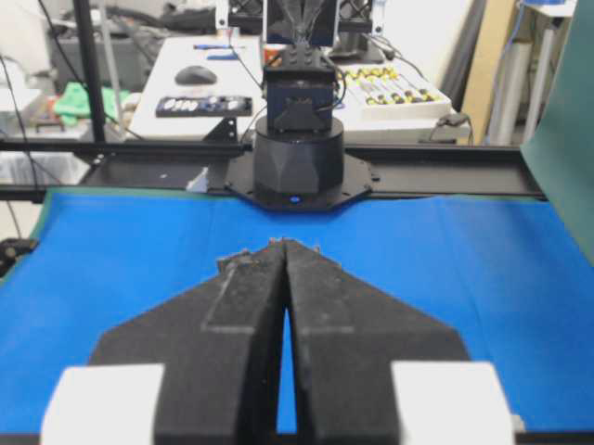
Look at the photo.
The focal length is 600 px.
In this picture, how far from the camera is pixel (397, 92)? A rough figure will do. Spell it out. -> one hundred twenty-four centimetres
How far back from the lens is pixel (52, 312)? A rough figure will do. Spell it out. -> fifty-nine centimetres
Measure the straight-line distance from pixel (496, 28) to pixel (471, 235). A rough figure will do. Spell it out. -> two hundred twelve centimetres
